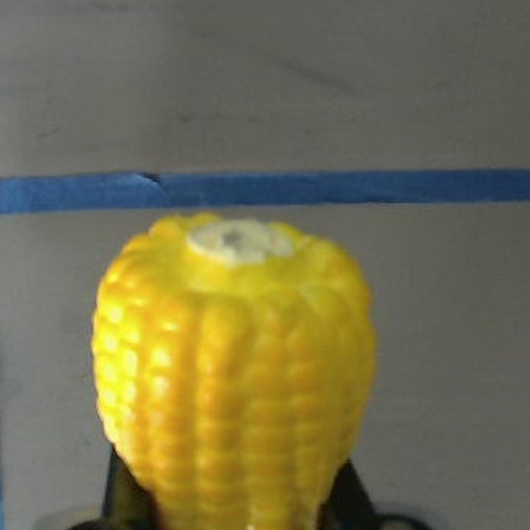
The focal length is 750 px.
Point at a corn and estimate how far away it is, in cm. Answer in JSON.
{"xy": [233, 345], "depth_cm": 11.1}
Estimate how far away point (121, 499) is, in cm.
12.7
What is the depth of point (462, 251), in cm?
22.1
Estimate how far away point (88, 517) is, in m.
0.124
